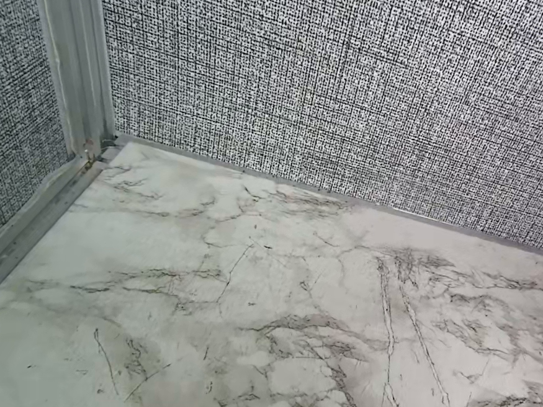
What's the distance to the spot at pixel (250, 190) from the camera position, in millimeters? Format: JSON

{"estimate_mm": 552}

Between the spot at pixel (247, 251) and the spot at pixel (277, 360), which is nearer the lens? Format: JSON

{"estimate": "spot at pixel (277, 360)"}

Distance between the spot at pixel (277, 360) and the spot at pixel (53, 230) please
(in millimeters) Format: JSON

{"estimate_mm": 248}

